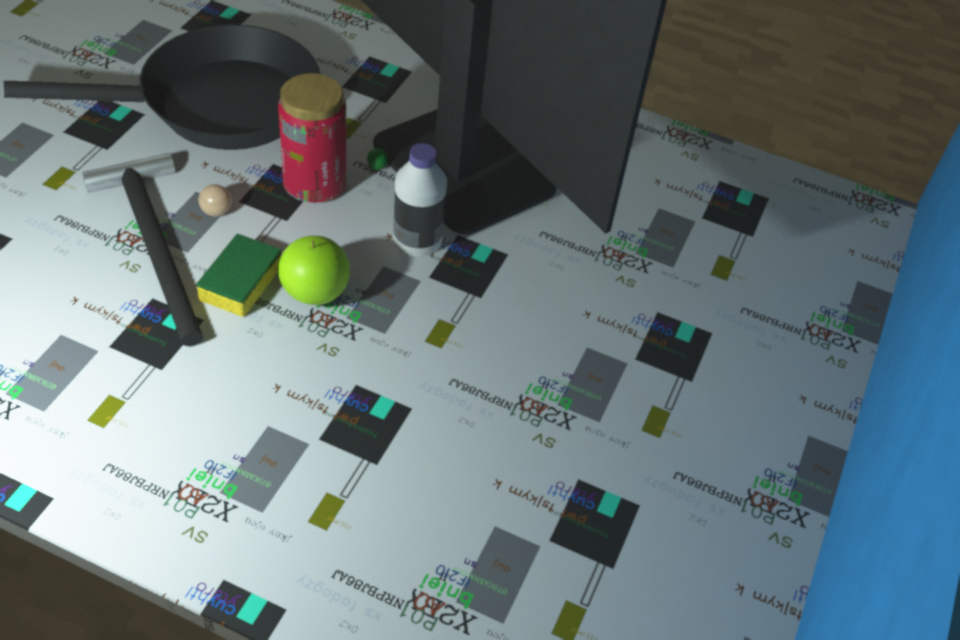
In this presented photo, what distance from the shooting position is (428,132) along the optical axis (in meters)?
1.544

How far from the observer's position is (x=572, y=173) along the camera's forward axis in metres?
1.306

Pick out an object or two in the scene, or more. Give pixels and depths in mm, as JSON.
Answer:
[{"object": "hammer", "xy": [151, 233], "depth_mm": 1358}, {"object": "ball", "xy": [377, 159], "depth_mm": 1481}]

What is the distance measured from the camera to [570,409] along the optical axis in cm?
127.3

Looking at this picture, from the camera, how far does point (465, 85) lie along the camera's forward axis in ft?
4.493

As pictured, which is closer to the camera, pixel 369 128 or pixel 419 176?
pixel 419 176

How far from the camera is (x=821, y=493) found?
4.030 ft

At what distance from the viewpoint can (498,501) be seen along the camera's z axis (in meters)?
1.187

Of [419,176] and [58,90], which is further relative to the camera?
[58,90]

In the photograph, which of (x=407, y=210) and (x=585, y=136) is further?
(x=407, y=210)

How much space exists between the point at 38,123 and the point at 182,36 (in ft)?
0.756

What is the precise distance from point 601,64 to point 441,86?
0.297m

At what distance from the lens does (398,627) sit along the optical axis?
1087mm

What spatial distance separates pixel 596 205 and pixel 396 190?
23.9 centimetres

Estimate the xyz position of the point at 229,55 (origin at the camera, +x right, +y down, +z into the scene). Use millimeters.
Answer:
(-357, -377, 1616)

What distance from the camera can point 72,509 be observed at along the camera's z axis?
44.83 inches

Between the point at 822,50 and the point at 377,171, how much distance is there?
215.3 centimetres

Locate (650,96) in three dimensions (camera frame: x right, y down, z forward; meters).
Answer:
(0.457, -0.599, 3.042)
